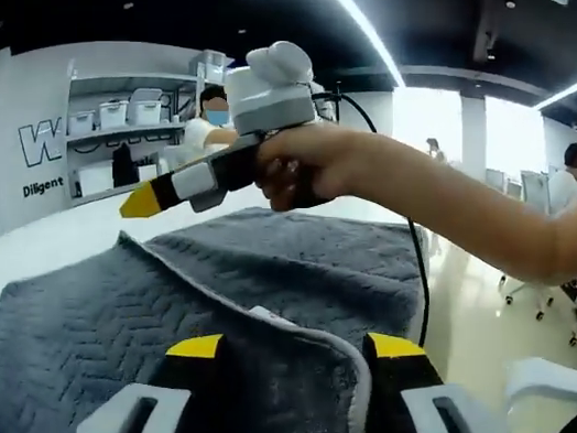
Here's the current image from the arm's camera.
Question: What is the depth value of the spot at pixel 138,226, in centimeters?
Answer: The spot at pixel 138,226 sits about 41.2cm away.

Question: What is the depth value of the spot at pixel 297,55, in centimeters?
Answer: The spot at pixel 297,55 sits about 15.5cm away.

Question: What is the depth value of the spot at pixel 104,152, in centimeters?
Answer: The spot at pixel 104,152 sits about 201.5cm away.

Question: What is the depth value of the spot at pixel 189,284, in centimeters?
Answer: The spot at pixel 189,284 sits about 17.3cm away.

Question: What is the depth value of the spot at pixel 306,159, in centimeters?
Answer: The spot at pixel 306,159 sits about 16.7cm away.

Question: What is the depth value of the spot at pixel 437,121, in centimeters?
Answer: The spot at pixel 437,121 sits about 428.5cm away.

